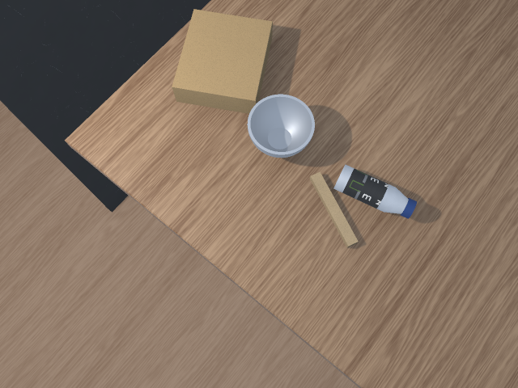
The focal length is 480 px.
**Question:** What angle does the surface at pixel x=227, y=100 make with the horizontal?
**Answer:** 89 degrees.

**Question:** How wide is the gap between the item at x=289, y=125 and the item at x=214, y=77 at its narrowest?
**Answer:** 8 millimetres.

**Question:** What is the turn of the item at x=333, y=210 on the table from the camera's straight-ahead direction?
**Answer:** 26 degrees.

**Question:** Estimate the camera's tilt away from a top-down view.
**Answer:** 19 degrees.

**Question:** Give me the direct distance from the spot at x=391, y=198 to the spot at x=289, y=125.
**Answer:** 206 millimetres.

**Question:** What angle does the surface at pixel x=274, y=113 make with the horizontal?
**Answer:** 56 degrees.

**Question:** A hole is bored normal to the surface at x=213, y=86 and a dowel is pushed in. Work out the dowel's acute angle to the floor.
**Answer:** 90 degrees.

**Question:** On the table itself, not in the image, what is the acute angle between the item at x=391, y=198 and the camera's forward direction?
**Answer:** 64 degrees.

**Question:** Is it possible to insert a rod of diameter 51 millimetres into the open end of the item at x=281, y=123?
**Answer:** Yep.

